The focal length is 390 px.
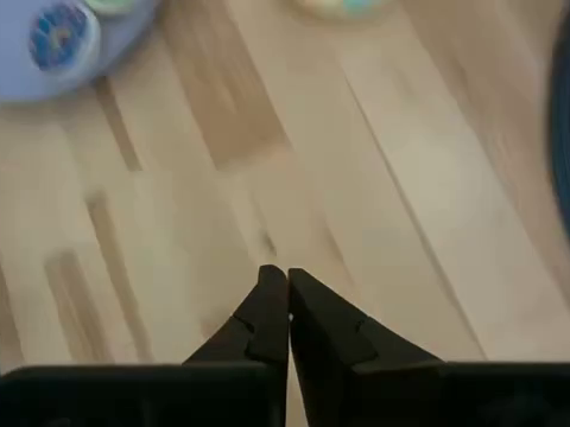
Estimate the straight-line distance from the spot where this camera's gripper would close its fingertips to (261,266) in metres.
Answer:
0.102

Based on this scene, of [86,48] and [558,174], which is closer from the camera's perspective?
[558,174]

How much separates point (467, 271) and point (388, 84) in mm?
105

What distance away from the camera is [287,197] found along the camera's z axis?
0.214 metres

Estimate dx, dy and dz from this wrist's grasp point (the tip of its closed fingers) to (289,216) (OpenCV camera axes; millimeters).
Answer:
(1, -17, 103)

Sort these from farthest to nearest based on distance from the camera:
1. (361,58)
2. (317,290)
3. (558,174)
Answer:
(361,58) → (558,174) → (317,290)

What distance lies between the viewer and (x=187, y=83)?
0.231 metres

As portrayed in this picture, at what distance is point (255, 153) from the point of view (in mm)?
219

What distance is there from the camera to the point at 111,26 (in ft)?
0.743

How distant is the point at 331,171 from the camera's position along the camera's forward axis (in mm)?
212

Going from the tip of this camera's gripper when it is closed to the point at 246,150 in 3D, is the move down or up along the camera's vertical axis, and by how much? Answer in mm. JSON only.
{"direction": "up", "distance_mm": 55}

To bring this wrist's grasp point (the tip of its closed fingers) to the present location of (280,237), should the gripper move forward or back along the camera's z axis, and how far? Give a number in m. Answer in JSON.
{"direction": "forward", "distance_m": 0.102}

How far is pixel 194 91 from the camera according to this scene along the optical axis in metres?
0.229

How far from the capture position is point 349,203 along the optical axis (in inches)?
8.23

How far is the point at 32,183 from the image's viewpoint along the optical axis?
239 mm

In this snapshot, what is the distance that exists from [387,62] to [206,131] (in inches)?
4.27

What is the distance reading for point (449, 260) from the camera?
0.199 m

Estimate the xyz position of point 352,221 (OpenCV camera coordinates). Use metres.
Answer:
(0.035, 0.004, 0.208)

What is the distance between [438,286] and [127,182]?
0.184m

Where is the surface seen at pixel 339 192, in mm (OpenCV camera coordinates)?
(28, -11, 211)

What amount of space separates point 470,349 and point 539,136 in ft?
0.358

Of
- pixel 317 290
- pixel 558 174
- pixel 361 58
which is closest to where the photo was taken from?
pixel 317 290

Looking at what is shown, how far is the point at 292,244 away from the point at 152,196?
0.292ft

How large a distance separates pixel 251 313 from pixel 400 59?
18.6 centimetres

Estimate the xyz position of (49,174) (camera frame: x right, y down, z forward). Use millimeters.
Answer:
(-154, -25, 238)

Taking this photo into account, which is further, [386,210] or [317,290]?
[386,210]
